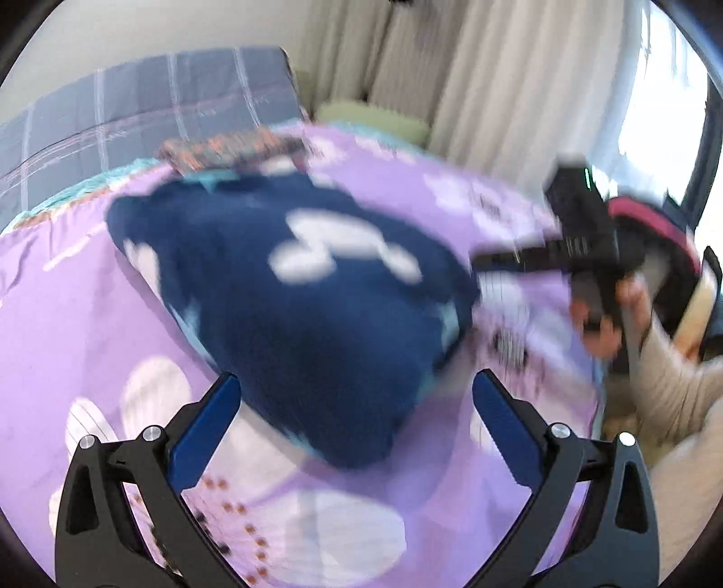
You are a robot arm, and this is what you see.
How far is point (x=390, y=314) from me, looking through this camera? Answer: about 14.3 cm
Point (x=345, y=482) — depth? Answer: about 14.3 cm
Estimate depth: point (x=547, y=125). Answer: about 75.6 cm
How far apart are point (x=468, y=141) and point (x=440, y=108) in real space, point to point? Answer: about 19.2 cm
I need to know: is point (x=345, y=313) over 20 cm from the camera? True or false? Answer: false
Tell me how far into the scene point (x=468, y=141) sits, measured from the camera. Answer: about 102.1 cm
